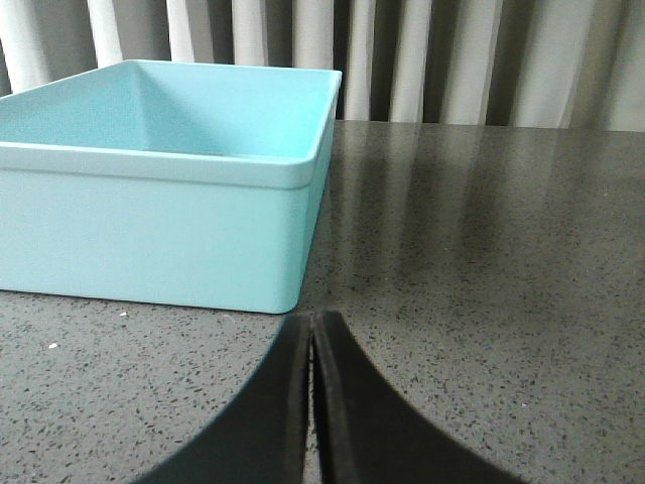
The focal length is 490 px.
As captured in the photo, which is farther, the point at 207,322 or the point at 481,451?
the point at 207,322

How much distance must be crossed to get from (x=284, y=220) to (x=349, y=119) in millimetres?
528

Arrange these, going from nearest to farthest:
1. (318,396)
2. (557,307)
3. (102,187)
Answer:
1. (318,396)
2. (102,187)
3. (557,307)

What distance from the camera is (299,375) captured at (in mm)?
85

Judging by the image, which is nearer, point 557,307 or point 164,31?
point 557,307

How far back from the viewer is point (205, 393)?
0.248 metres

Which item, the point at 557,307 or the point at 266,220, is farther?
the point at 557,307

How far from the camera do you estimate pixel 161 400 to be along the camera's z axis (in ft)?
0.797

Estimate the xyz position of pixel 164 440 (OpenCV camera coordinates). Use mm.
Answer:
(-71, 99, 223)

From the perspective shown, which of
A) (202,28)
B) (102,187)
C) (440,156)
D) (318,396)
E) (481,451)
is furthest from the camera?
(202,28)

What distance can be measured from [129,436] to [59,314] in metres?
0.110

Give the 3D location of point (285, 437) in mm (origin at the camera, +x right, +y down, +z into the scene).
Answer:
(-5, 29, 67)

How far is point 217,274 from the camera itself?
0.958 feet

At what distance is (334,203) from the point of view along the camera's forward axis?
1.561 ft

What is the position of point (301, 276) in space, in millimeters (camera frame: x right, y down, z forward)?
(-14, 38, 328)

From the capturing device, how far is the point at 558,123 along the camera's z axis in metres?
0.739

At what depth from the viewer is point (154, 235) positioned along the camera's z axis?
28.1cm

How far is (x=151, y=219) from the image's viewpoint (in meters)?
0.276

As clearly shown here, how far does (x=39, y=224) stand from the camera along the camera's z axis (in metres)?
0.284

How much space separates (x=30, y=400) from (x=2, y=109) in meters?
0.232

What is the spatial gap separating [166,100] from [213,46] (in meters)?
0.244

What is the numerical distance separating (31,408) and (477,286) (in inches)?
10.73

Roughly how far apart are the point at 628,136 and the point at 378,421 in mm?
786
